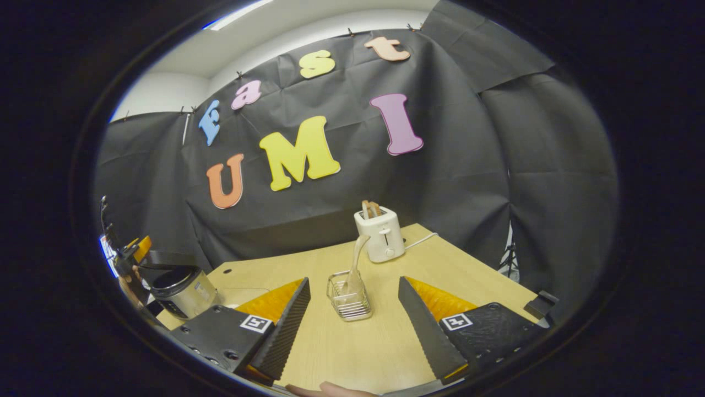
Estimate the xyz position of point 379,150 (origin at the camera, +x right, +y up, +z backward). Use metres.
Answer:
(0.121, 0.300, -0.694)

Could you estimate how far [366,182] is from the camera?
73.8 cm

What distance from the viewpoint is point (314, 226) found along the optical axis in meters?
0.80

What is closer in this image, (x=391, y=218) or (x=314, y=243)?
(x=391, y=218)

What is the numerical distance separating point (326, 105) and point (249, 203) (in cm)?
65.0

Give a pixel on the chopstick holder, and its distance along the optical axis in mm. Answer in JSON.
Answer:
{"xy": [348, 298], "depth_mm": 308}

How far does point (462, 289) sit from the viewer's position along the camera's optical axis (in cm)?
32.5

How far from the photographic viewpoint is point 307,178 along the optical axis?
0.76 meters

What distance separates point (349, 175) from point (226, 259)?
3.059ft

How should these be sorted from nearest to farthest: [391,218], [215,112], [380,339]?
[380,339]
[391,218]
[215,112]

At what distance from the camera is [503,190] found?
24.40 inches

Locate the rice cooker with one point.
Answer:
(184, 289)

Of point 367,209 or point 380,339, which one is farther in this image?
point 367,209

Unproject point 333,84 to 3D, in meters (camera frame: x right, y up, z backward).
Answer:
(-0.078, 0.694, -0.643)

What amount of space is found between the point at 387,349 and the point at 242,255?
0.94m

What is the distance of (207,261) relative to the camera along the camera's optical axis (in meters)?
0.84

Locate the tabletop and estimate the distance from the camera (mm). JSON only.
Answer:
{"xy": [286, 271], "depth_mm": 658}

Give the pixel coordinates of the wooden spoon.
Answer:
[354,264]

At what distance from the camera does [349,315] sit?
1.035ft

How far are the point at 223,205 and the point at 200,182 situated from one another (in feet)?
0.88

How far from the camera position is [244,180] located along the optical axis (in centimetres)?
78.6
